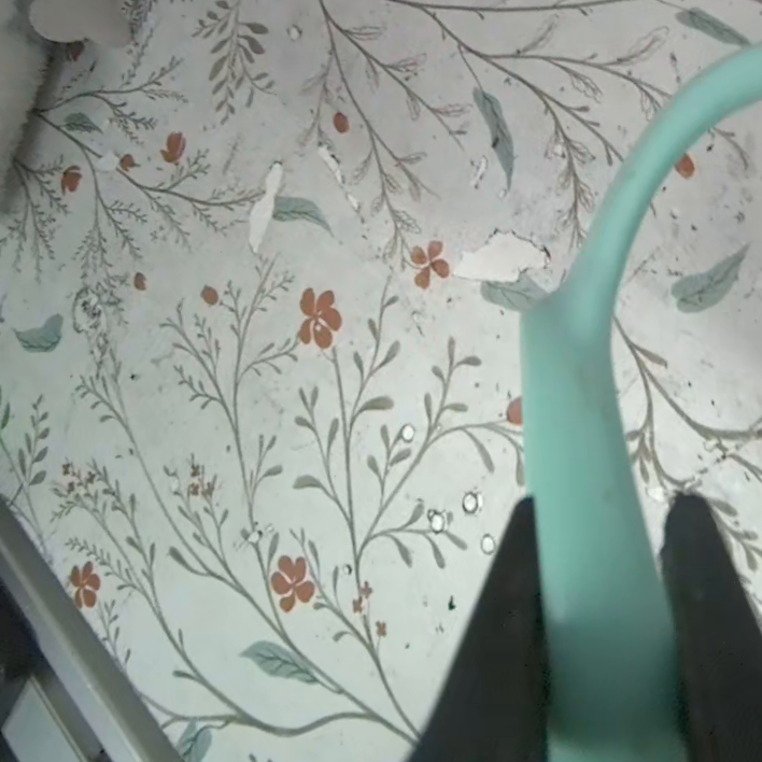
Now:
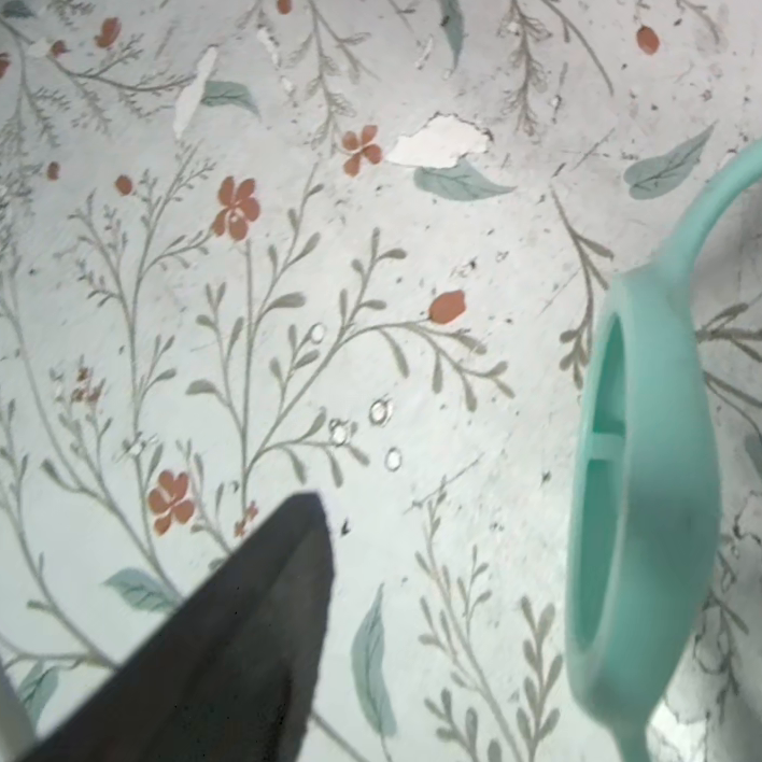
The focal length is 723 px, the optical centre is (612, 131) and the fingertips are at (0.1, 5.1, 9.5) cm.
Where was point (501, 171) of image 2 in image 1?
[559, 286]
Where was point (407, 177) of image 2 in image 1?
[474, 290]
